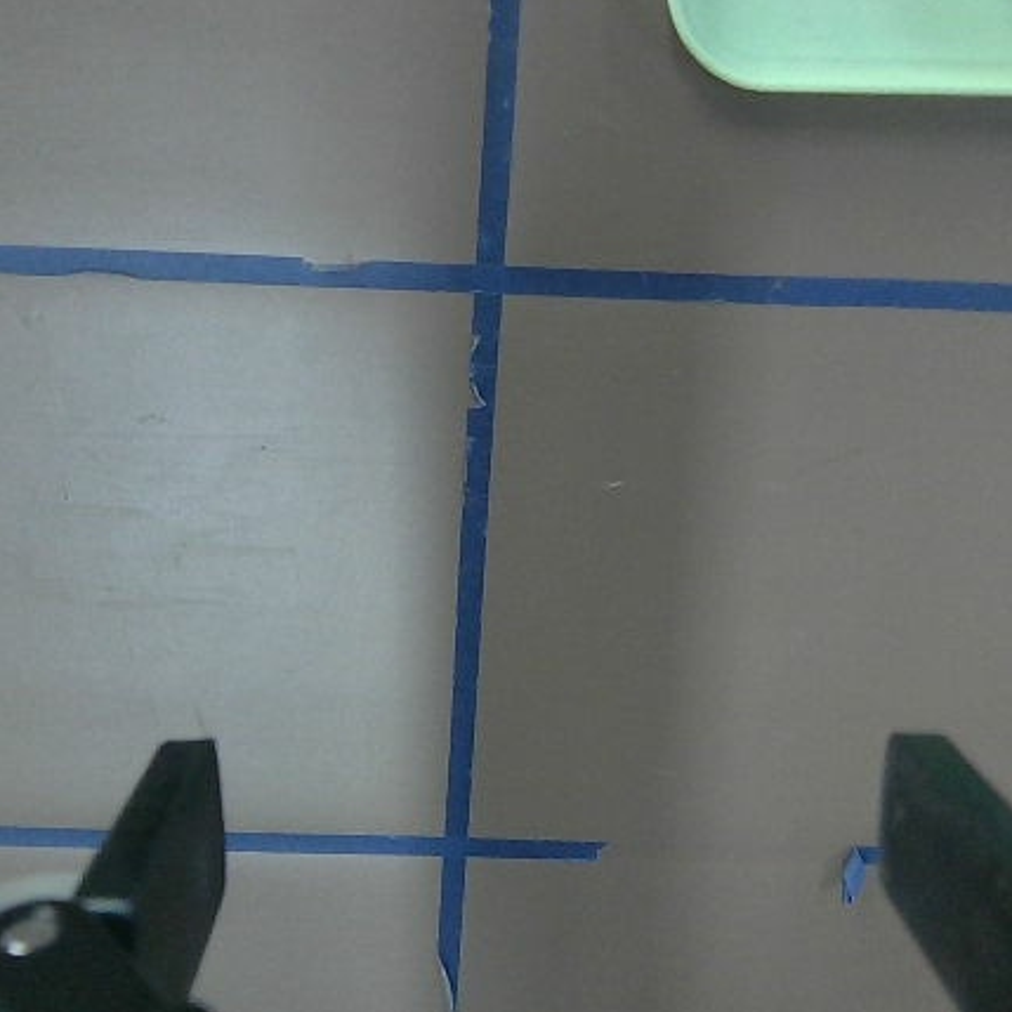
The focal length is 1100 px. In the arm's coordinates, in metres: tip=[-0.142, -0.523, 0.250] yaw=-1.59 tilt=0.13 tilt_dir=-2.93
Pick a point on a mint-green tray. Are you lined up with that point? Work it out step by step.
Mint-green tray: at (899, 15)
Spot straight below the gripper: (494, 377)
Gap right in the image ≈ 0.131 m
Gap up in the image ≈ 0.116 m
Image right, in the arm's axes = (cos(yaw), sin(yaw)) = (cos(-1.59), sin(-1.59)) = (-0.019, -1.000)
Image up, in the arm's axes = (-sin(yaw), cos(yaw)) = (1.000, -0.019)
Move = gap right × image right + gap up × image up = 0.131 × (-0.019, -1.000) + 0.116 × (1.000, -0.019) = (0.114, -0.133) m
Target = tip + move = (-0.142, -0.523) + (0.114, -0.133) = (-0.028, -0.656) m
Length of the move = √(0.114² + (-0.133)²) = 0.175 m
Lined up (within 0.02 m)? 0.175 ≥ 0.02, so no
